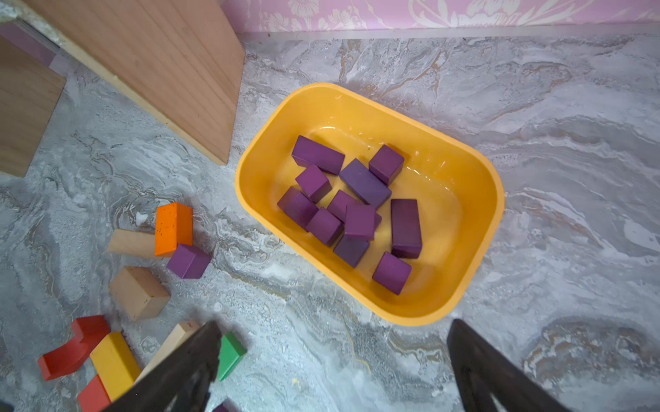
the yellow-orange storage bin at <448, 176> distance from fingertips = 22.1 cm
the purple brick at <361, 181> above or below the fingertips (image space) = above
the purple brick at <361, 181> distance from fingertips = 19.8 cm
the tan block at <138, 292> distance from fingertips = 28.7 cm
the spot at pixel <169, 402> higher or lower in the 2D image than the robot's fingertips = lower
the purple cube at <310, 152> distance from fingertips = 22.8 cm
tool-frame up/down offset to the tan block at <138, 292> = down 12.0 cm
